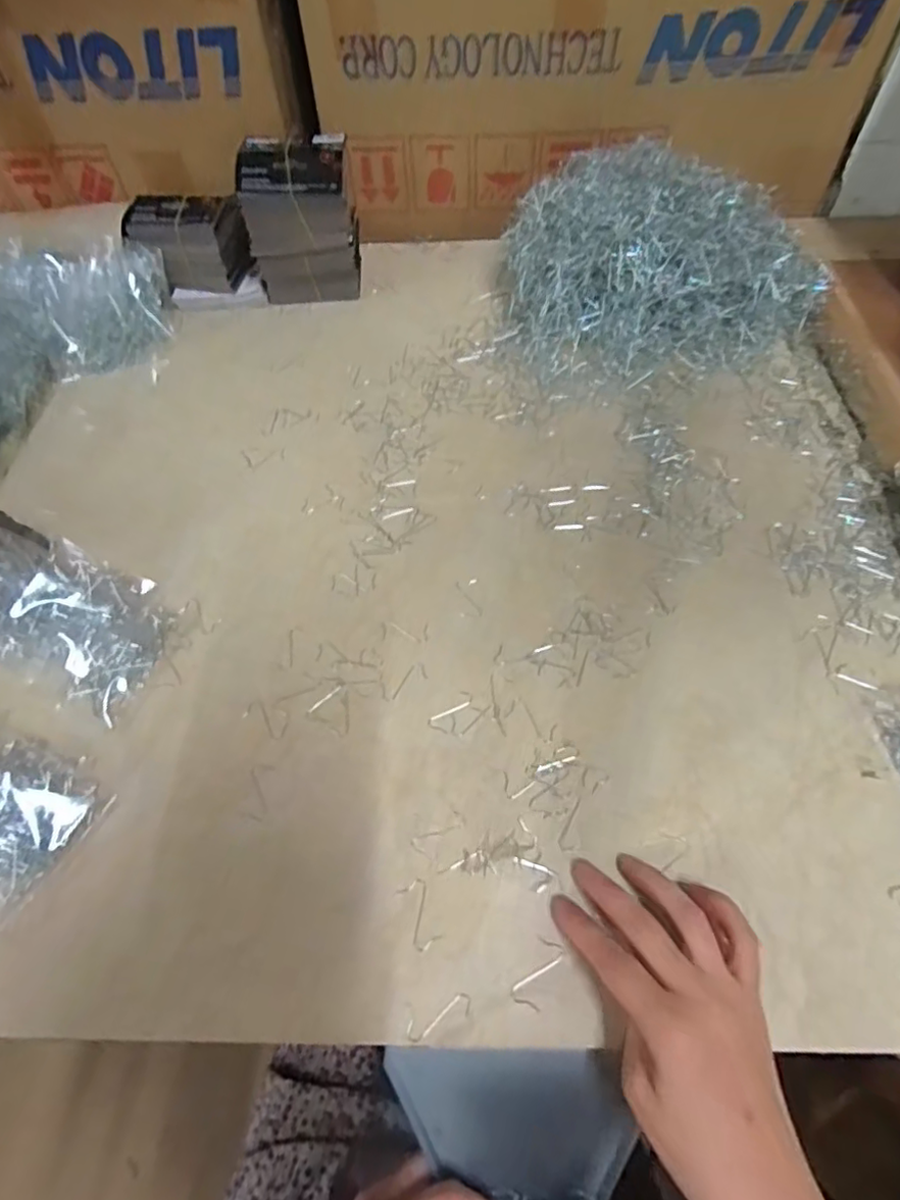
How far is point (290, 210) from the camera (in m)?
0.58
